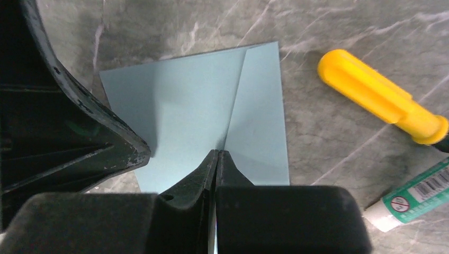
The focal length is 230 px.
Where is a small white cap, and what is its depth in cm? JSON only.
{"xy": [378, 214], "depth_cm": 15.7}
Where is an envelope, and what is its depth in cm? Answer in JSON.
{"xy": [197, 102], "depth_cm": 14.7}
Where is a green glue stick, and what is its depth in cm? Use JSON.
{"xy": [416, 198], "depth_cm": 14.2}
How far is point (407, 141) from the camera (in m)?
0.150
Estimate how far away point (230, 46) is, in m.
0.134
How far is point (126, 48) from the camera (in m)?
0.137
